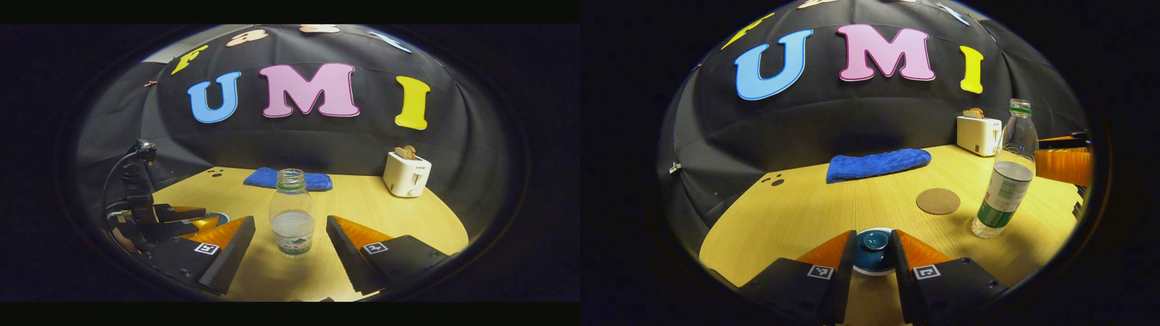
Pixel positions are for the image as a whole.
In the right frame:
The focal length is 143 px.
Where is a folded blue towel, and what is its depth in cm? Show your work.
Location: (876, 164)
Endpoints: (828, 170), (930, 155)
Size in pixels = sqrt((930 - 828)^2 + (170 - 155)^2) = 103 px
Real size: about 35.2 cm
Depth = focal length * real size / size in pixels = 143 * 35.2 / 103 = 48.9 cm
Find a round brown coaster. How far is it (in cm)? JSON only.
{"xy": [937, 201], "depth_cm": 26.9}
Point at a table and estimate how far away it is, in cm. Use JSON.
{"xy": [797, 212], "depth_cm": 29.3}
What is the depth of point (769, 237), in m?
0.21
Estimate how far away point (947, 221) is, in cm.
21.1
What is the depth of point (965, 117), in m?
0.49
